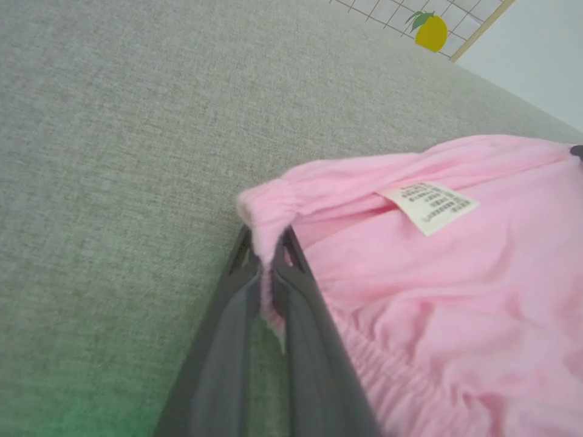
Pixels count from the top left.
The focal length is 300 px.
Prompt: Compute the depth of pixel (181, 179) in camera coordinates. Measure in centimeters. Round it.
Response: Approximately 11 cm.

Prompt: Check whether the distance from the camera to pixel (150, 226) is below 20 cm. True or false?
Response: True

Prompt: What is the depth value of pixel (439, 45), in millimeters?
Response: Maybe 729 mm.

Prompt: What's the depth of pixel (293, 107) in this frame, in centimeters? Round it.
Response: Approximately 15 cm.

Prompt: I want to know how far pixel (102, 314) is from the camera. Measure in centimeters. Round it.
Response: Roughly 8 cm from the viewpoint.

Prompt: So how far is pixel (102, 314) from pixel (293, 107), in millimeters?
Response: Best guess: 123 mm.

